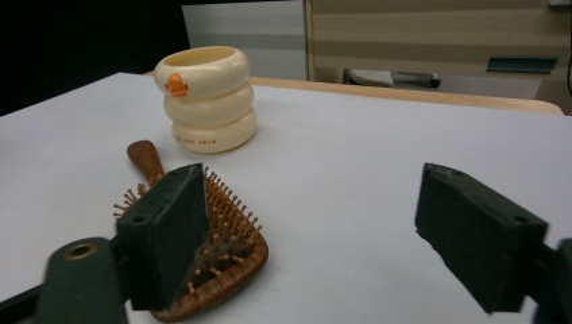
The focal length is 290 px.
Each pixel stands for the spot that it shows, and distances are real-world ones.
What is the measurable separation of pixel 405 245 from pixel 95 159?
347 mm

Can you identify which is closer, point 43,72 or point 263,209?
point 263,209

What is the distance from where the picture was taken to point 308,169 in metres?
0.295

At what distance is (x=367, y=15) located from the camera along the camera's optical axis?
1.293 meters

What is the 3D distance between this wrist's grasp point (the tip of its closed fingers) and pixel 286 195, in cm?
15.5

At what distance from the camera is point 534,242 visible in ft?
0.207

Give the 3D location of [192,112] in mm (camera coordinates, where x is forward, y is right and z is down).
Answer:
(300, -95, -50)

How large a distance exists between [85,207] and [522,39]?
1467mm

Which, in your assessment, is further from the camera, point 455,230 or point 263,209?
point 263,209

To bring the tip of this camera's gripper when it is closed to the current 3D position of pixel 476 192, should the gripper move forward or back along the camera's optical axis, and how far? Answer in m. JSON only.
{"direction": "back", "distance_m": 0.036}

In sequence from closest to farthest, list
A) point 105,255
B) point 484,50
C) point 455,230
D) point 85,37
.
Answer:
1. point 105,255
2. point 455,230
3. point 484,50
4. point 85,37

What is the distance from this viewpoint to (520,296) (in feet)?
0.219

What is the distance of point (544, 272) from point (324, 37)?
1517mm

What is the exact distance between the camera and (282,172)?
0.967 feet

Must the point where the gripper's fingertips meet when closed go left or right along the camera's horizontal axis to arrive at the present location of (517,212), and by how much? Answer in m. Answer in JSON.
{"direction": "right", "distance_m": 0.044}

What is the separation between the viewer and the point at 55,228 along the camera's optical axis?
0.831 feet

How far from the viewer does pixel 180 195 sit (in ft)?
0.259

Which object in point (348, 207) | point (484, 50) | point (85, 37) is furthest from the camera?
point (85, 37)

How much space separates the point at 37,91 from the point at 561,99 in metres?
2.135

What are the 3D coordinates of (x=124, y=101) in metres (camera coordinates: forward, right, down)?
(0.504, -0.277, -0.103)

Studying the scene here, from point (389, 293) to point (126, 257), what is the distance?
164 mm

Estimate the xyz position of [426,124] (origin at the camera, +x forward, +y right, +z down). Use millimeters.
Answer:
(347, 168, -44)

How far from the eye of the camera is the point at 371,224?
22.8 cm

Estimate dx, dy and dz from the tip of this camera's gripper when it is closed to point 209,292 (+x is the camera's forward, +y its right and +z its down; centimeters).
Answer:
(6.3, -5.4, 7.2)

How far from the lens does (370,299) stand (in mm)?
179

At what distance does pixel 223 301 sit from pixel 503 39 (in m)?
1.423

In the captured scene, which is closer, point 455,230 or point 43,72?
point 455,230
